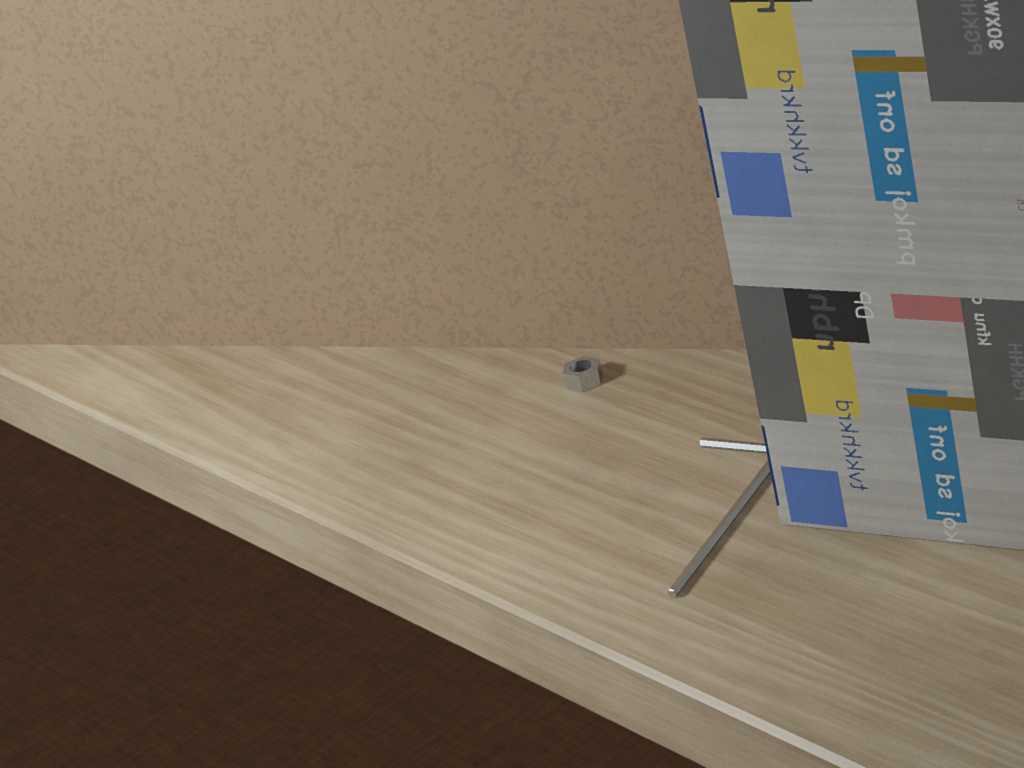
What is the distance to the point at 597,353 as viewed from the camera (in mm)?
929

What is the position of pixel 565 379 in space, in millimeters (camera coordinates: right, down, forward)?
(19, -2, 908)

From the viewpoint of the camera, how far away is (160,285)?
99.8 centimetres

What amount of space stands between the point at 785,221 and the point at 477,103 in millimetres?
189

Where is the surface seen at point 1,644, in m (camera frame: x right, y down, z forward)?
(-0.517, 0.264, 2.562)

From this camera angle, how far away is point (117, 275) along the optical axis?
100.4cm

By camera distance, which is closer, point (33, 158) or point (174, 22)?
point (174, 22)

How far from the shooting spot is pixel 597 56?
868mm

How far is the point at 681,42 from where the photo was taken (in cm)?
85.2

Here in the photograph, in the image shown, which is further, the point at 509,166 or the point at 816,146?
the point at 509,166

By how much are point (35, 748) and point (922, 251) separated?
1.798 metres

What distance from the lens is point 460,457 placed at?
88.4cm

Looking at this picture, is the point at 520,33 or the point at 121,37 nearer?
the point at 520,33

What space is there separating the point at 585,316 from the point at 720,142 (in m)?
0.199

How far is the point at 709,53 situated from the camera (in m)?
0.722

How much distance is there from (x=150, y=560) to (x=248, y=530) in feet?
5.764

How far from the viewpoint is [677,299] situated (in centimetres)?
90.7
